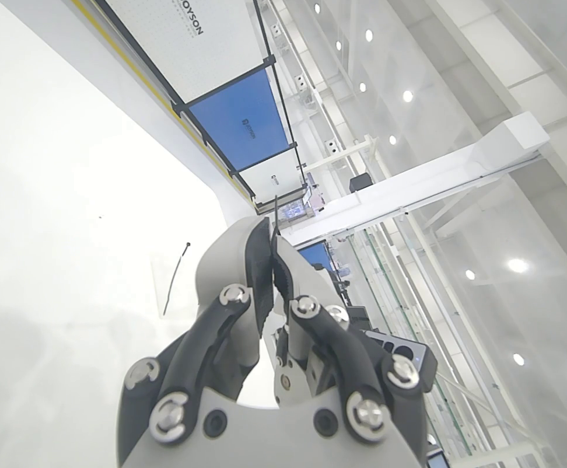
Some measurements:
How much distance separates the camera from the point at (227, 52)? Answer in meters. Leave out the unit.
1.83
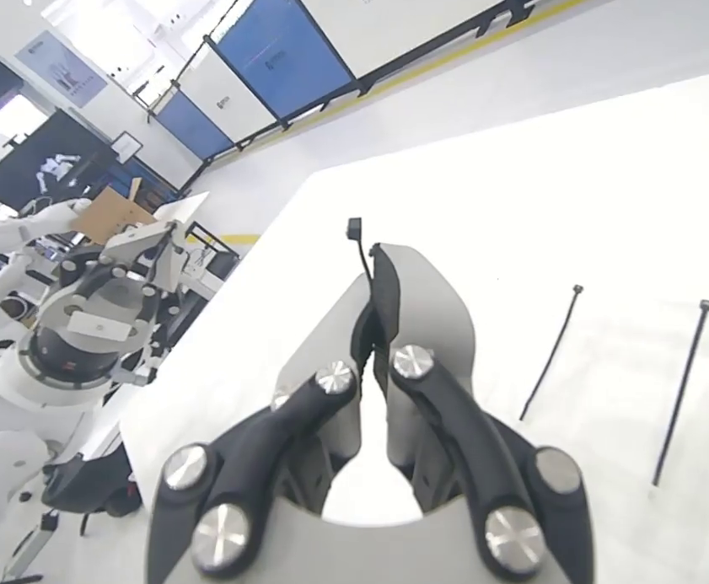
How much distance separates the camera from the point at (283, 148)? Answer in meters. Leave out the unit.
3.32
